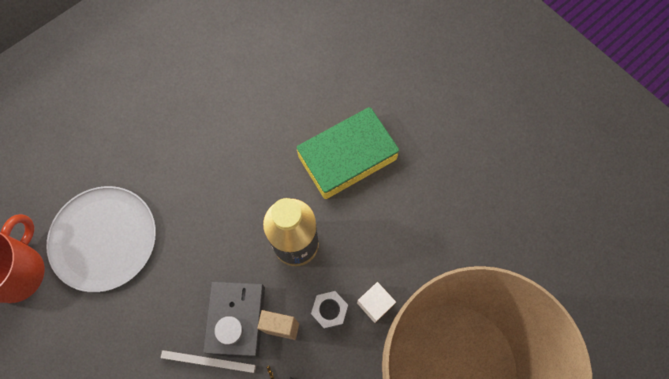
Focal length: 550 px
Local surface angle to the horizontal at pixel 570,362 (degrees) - 88°
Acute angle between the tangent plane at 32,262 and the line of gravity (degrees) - 3°
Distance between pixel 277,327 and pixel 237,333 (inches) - 3 inches
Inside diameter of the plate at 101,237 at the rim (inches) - 5 inches
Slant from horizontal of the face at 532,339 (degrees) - 82°
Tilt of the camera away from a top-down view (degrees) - 18°
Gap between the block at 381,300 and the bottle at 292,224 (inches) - 3 inches
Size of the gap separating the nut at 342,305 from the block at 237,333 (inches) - 2 inches
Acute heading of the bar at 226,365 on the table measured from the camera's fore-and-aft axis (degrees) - 81°
